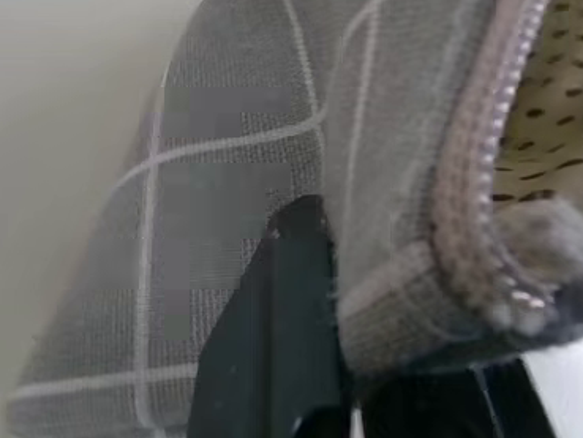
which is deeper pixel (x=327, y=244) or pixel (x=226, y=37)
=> Pixel (x=226, y=37).
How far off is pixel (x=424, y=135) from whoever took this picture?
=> About 6.2 centimeters.
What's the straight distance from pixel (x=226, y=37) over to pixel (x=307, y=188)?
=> About 4.4 centimeters.
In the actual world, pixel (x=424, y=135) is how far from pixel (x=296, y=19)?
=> About 6.0 centimeters.
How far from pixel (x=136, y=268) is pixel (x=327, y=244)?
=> About 5.6 centimeters.
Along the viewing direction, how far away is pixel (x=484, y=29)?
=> About 6.3 centimeters.
